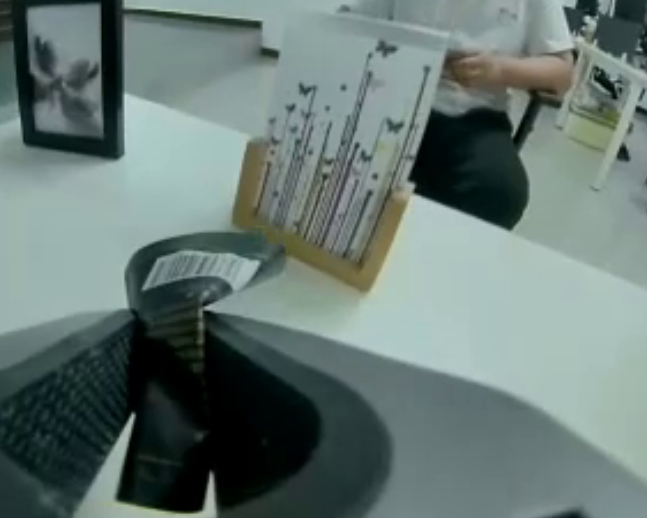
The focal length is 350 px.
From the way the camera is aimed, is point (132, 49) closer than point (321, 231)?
No

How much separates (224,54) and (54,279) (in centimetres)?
354.0

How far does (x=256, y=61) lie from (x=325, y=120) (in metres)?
3.479

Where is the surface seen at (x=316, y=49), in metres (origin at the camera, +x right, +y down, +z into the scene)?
(0.004, -0.114, 0.177)

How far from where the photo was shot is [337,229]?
224mm

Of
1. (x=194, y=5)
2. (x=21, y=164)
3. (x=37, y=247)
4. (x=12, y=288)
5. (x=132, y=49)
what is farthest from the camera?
(x=194, y=5)

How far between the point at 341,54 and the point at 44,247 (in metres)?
0.229

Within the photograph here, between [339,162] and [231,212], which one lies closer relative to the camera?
[339,162]

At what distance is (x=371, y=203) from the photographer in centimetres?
21.0

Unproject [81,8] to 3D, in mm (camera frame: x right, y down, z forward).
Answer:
(-178, -195, 176)

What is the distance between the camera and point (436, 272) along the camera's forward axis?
26.4 cm

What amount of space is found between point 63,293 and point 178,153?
0.570ft

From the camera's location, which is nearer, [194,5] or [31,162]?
[31,162]

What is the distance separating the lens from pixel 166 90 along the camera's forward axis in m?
2.330

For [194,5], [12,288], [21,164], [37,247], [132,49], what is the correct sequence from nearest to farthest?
[12,288], [37,247], [21,164], [132,49], [194,5]

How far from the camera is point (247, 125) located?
215.3 centimetres

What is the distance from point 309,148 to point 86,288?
162 millimetres

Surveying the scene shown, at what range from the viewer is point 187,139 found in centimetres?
30.9

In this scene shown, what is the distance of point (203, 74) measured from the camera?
2.647 metres

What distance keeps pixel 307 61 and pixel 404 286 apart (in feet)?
0.509

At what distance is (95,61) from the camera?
0.206 m

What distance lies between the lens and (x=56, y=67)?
8.00 inches

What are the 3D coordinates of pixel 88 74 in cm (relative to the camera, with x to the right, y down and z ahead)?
(-18.8, -14.9, 21.2)
